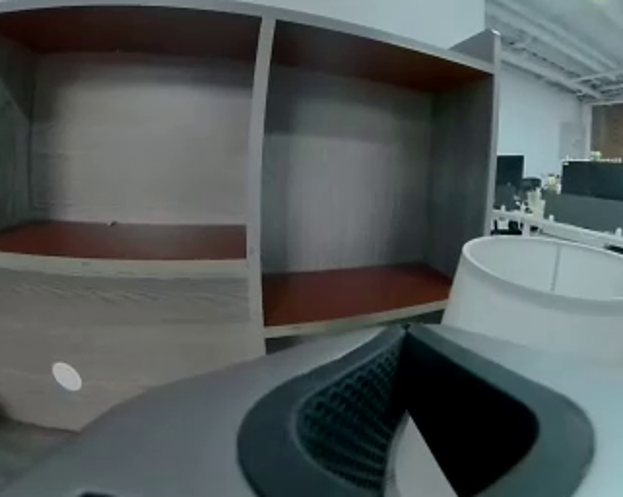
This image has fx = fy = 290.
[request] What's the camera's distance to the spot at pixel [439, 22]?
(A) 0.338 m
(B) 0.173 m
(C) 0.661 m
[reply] (A) 0.338 m
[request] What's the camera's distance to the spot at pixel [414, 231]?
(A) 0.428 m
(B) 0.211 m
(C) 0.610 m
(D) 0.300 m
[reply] (A) 0.428 m
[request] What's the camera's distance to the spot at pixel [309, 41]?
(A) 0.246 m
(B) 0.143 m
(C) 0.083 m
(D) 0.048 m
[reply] (A) 0.246 m
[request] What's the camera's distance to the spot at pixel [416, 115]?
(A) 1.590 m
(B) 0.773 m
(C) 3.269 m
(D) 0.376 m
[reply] (D) 0.376 m
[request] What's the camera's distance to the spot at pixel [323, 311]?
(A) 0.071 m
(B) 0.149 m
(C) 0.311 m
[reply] (C) 0.311 m
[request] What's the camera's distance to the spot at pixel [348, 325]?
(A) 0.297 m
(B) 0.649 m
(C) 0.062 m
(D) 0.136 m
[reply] (A) 0.297 m
